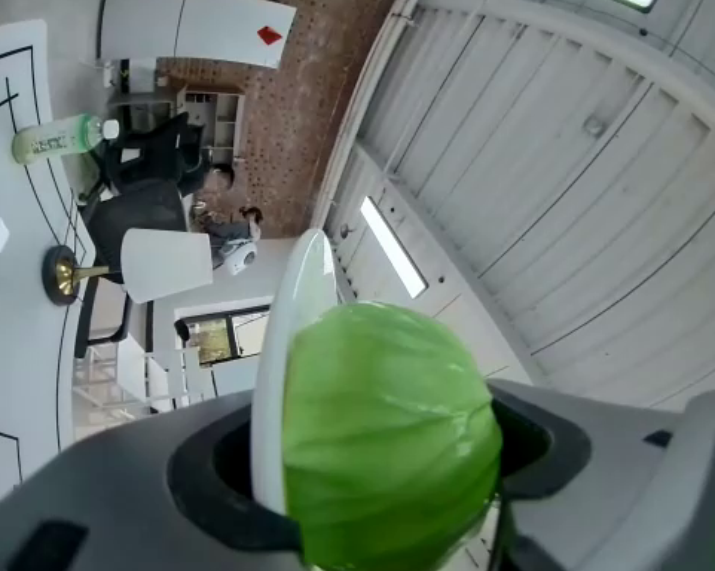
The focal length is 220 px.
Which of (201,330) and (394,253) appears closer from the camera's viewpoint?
(394,253)

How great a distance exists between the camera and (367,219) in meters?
2.30

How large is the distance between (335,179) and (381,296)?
1.69 metres

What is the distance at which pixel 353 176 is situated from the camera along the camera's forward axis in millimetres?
3117

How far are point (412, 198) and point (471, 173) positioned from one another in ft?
2.17

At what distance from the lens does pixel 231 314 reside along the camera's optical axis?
3083 mm

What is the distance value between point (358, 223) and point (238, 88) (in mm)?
2252

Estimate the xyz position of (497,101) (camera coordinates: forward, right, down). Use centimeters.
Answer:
(121.9, 104.5, -141.5)

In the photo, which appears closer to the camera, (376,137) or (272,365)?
(272,365)

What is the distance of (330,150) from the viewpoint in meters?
2.84

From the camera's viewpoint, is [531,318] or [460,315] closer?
[531,318]

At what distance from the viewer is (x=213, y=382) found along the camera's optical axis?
1.97 meters

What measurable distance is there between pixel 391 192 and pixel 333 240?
6.368 feet

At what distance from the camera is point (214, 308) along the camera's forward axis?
2.86 meters

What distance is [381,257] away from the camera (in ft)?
9.26

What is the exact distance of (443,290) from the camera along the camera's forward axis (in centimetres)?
202.1

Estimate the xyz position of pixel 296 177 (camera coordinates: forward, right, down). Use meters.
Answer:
(3.008, -0.898, -1.542)

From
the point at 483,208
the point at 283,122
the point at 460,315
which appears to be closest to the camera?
the point at 483,208

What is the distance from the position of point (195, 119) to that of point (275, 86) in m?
0.93

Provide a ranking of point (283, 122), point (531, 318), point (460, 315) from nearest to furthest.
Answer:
point (531, 318) < point (460, 315) < point (283, 122)

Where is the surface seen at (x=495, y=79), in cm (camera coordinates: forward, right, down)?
(116.4, 104.9, -162.1)

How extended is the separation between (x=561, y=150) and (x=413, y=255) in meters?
1.60

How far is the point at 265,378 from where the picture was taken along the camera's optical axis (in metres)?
0.07
